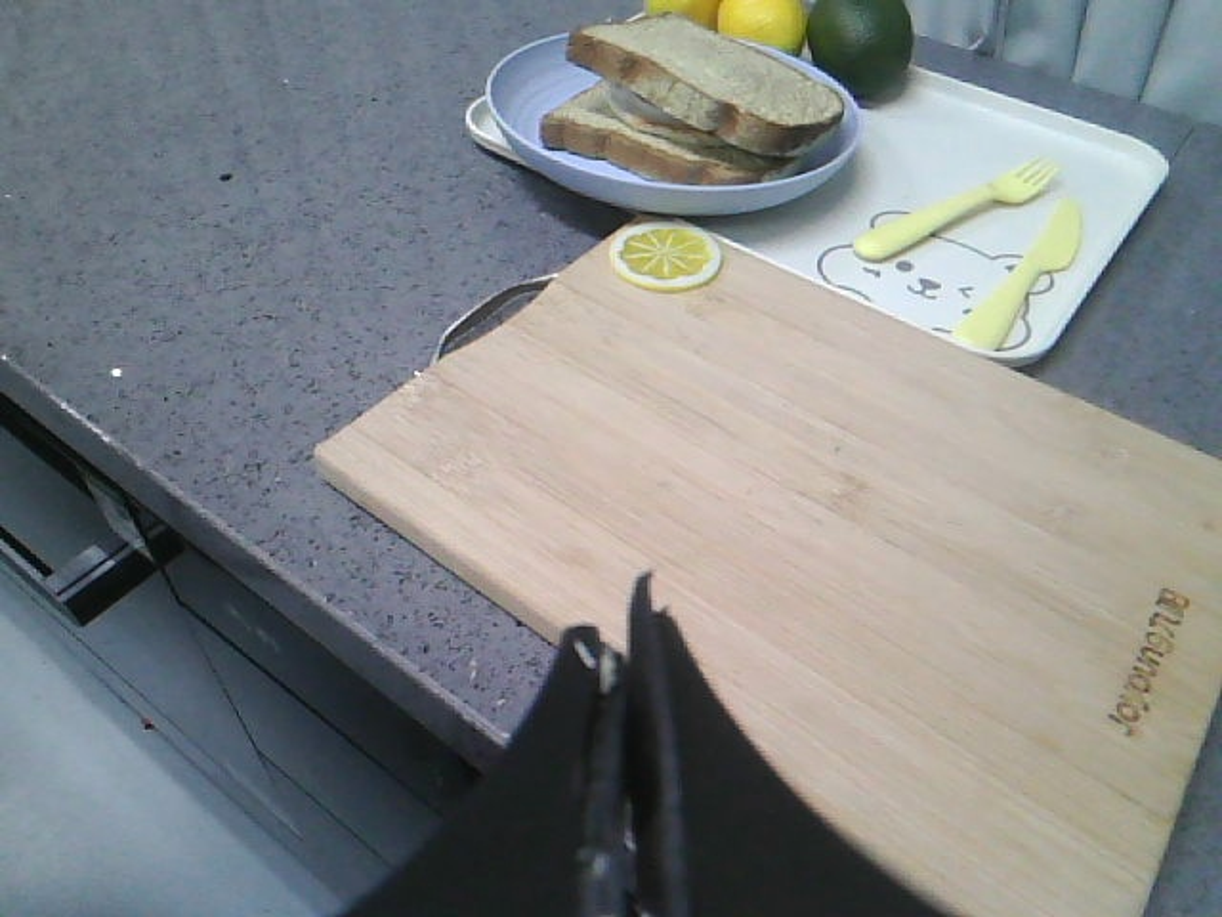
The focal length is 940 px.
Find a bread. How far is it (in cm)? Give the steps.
Pixel: (583, 125)
Endpoints: (555, 109), (782, 176)
Size in pixels = √((782 − 555)² + (176 − 109)²) = 237 px
True size ≈ 14.0 cm
Depth = focal length × true size / size in pixels = 940 × 14.0 / 237 = 55.5 cm
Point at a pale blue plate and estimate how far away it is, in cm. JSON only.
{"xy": [531, 81], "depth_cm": 59.6}
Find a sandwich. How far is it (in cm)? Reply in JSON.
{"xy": [694, 106], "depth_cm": 50.3}
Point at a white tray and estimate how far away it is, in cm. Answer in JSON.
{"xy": [948, 134], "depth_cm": 61.6}
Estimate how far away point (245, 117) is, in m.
0.610
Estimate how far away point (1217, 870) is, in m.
0.298
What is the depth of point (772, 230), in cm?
53.5
